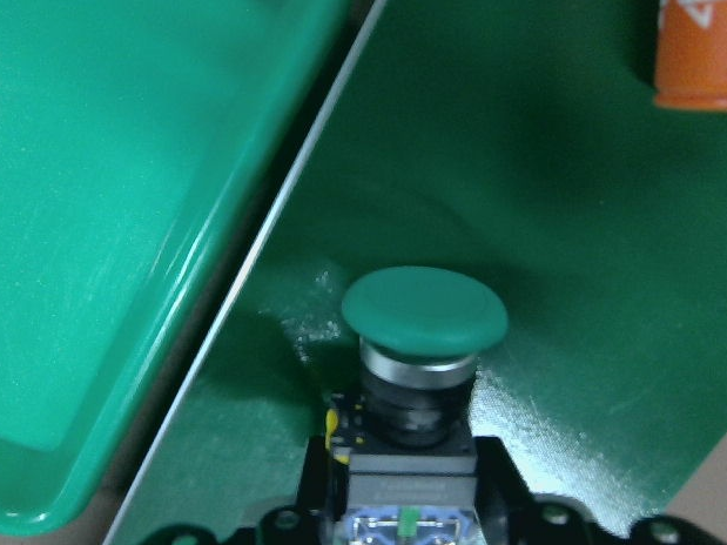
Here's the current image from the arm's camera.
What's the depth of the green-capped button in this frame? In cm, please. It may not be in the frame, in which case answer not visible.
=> 13.4 cm
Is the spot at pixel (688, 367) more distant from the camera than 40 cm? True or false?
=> False
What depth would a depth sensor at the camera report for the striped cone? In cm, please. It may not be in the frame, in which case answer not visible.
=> not visible
